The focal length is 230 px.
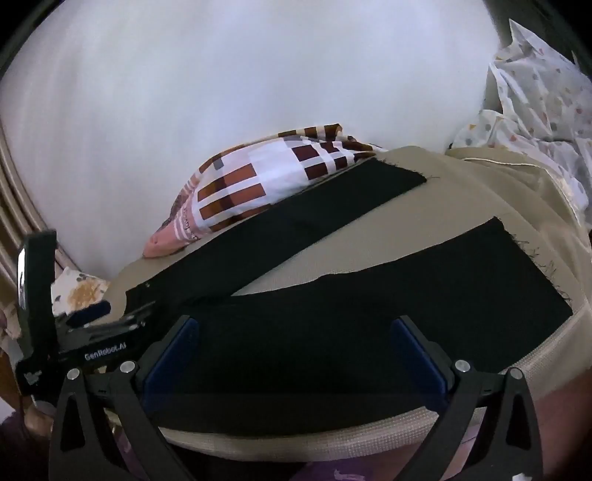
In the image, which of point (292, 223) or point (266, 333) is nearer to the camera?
point (266, 333)

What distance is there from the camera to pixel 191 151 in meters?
0.64

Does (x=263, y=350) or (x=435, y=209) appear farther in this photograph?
(x=435, y=209)

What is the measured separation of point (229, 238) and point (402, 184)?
0.38 metres

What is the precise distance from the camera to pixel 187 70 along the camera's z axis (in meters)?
0.48

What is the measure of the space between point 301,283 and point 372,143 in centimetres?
58.9

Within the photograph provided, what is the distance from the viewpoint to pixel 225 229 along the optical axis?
1.779 ft

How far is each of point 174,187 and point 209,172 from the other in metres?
0.18

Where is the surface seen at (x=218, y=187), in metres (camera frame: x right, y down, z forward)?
(-0.196, -0.164, 0.544)

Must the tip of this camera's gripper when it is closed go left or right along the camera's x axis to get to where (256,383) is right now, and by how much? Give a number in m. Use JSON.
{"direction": "left", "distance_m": 0.042}

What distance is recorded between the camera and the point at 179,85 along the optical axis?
507 millimetres

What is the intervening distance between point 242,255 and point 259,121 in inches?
17.58

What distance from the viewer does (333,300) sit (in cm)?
26.5

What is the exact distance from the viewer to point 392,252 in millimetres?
284

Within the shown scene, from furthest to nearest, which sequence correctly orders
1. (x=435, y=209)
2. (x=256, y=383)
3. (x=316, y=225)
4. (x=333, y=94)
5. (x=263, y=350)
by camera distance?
(x=333, y=94) → (x=316, y=225) → (x=435, y=209) → (x=263, y=350) → (x=256, y=383)

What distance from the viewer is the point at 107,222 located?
741mm

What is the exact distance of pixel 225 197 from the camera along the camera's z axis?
0.53 meters

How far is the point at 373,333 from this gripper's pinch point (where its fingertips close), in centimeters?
12.3

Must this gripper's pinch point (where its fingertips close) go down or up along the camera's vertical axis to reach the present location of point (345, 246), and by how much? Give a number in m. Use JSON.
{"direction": "up", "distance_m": 0.044}

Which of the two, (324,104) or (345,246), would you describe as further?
(324,104)

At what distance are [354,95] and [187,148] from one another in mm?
561

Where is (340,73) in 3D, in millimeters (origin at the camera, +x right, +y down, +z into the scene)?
(138, -542, 530)

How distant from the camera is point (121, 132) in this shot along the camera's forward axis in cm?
55.2

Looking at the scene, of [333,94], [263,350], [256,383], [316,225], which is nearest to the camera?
[256,383]

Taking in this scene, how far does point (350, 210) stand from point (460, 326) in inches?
10.98

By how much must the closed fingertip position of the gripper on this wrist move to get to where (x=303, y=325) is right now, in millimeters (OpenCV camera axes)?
(9, 49, 123)

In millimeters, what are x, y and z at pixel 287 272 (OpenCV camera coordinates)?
(-11, 31, 339)
